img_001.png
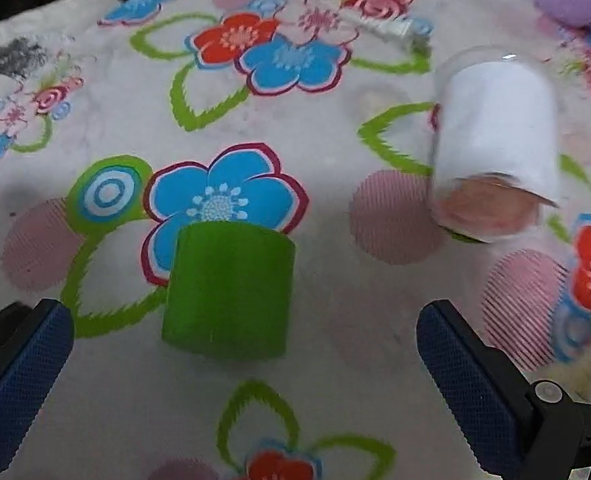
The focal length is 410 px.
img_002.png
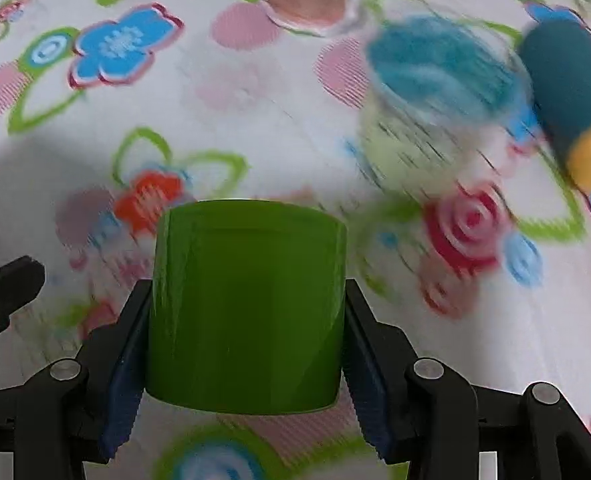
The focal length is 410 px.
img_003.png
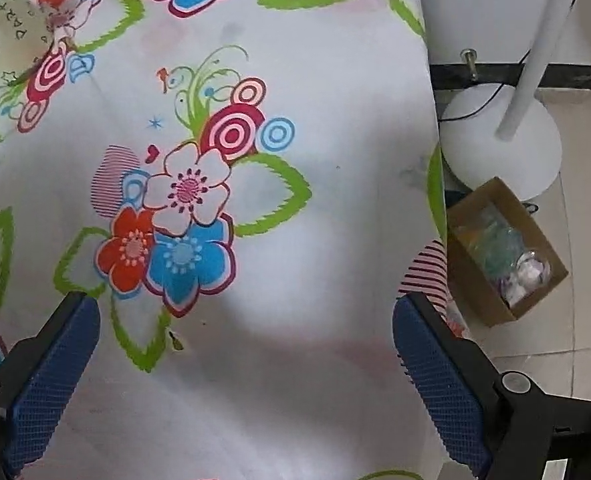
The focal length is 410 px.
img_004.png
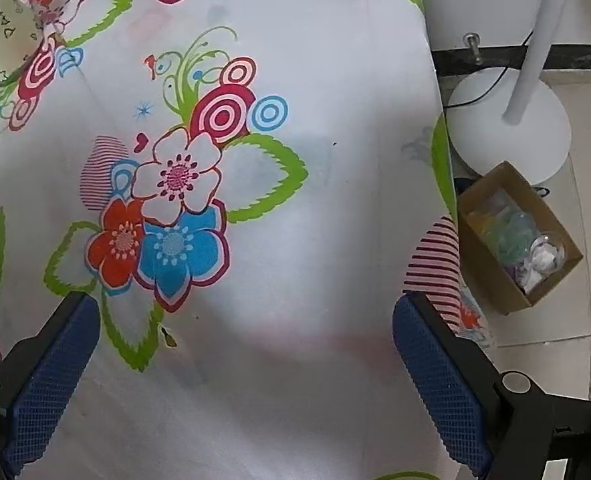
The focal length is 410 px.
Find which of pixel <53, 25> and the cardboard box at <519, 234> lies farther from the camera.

cardboard box at <519, 234>

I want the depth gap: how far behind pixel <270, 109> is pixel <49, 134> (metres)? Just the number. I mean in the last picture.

0.039

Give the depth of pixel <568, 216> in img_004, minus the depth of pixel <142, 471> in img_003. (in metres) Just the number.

0.602

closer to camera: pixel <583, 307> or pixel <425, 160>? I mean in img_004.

pixel <425, 160>

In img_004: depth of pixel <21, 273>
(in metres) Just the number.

0.177

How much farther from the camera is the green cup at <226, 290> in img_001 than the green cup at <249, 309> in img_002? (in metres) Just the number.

0.063

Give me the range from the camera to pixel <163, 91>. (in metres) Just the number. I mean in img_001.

0.258

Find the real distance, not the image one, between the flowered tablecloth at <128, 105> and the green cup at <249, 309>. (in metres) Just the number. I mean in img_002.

0.199

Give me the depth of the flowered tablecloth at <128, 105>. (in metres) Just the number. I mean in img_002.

0.232

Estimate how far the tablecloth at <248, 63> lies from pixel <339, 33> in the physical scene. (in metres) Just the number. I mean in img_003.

0.048

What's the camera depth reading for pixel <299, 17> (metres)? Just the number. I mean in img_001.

0.290

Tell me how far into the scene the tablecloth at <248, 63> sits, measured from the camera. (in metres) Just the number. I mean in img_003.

0.188

